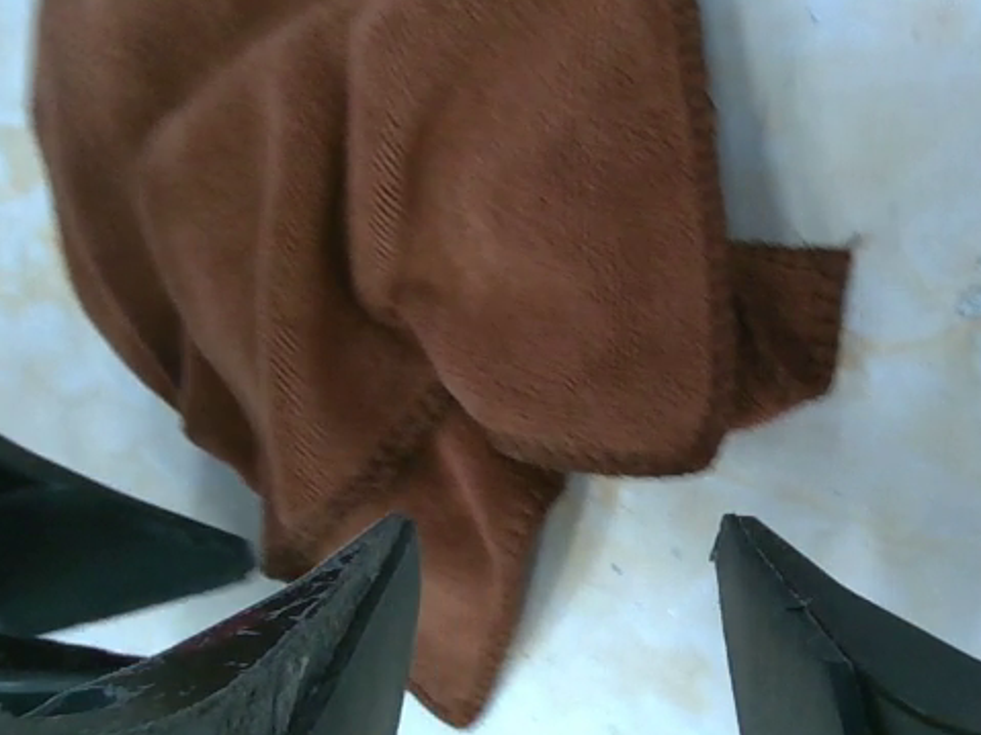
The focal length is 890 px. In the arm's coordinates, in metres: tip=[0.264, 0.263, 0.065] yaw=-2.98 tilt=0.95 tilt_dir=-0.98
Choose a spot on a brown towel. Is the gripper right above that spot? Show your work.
Brown towel: pixel (371, 107)
Going straight down, the gripper lands at: (699, 495)
Gap right in the image ≈ -0.047 m
Gap up in the image ≈ 0.078 m
Image right, in the arm's axes = (cos(yaw), sin(yaw)) = (cos(-2.98), sin(-2.98)) = (-0.987, -0.161)
Image up, in the arm's axes = (-sin(yaw), cos(yaw)) = (0.161, -0.987)
Move = gap right × image right + gap up × image up = -0.047 × (-0.987, -0.161) + 0.078 × (0.161, -0.987) = (0.059, -0.069) m
Goal = tip + move = (0.264, 0.263) + (0.059, -0.069) = (0.323, 0.194) m
Length of the move = √(0.059² + (-0.069)²) = 0.091 m
Lined up (within 0.02 m)? 0.091 ≥ 0.02, so no
